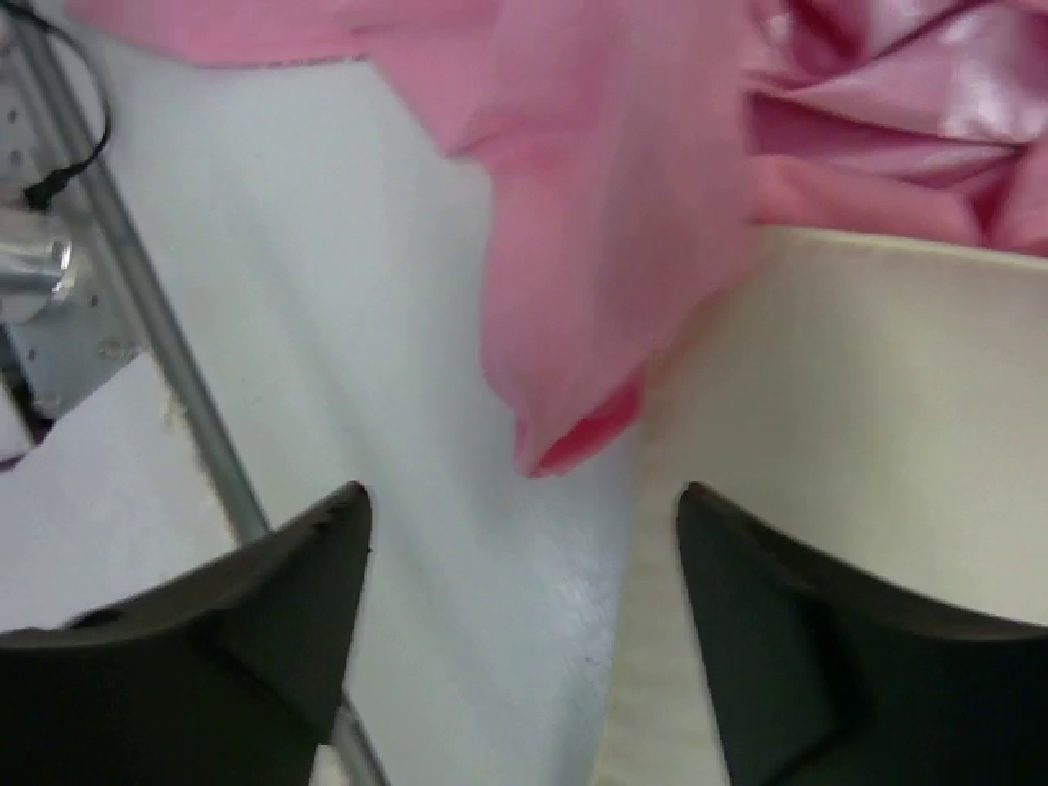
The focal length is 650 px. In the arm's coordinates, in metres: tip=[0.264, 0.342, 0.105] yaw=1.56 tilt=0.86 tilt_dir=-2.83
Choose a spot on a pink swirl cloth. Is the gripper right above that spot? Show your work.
Pink swirl cloth: pixel (937, 102)
Spot straight below the gripper: (622, 446)
Gap right in the image: about 0.102 m
Gap up in the image: about 0.108 m
Image right, in the arm's axes = (cos(yaw), sin(yaw)) = (cos(1.56), sin(1.56)) = (0.011, 1.000)
Image up, in the arm's axes = (-sin(yaw), cos(yaw)) = (-1.000, 0.011)
Move = gap right * image right + gap up * image up = 0.102 * (0.011, 1.000) + 0.108 * (-1.000, 0.011) = (-0.107, 0.103) m
Target = tip + move = (0.264, 0.342) + (-0.107, 0.103) = (0.157, 0.445) m
Distance to move = sqrt((-0.107)^2 + 0.103^2) = 0.149 m
Lined up (within 0.02 m)? 0.149 >= 0.02, so no
